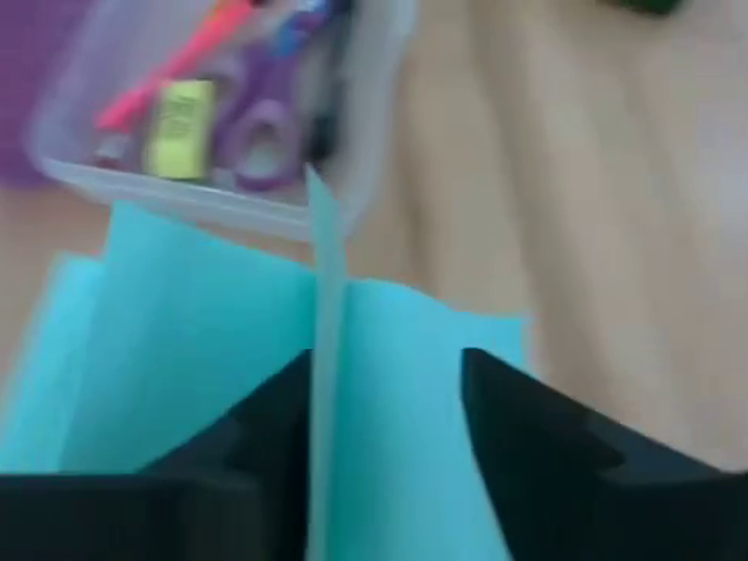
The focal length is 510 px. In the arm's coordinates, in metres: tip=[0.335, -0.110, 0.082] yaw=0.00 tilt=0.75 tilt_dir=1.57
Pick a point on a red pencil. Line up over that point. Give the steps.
Red pencil: at (176, 67)
Going straight down, the gripper lands at: (379, 428)
Offset right in the picture ≈ -0.093 m
Offset up in the picture ≈ 0.165 m
Picture right, in the arm's axes = (cos(yaw), sin(yaw)) = (cos(0.00), sin(0.00)) = (1.000, 0.000)
Picture up, in the arm's axes = (-sin(yaw), cos(yaw)) = (0.000, 1.000)
Move = offset right * picture right + offset up * picture up = -0.093 * (1.000, 0.000) + 0.165 * (0.000, 1.000) = (-0.093, 0.165) m
Target = tip + move = (0.335, -0.110) + (-0.093, 0.165) = (0.242, 0.055) m
Length of the move = sqrt((-0.093)^2 + 0.165^2) = 0.189 m
Lined up to begin with (within 0.02 m)? 0.189 >= 0.02, so no
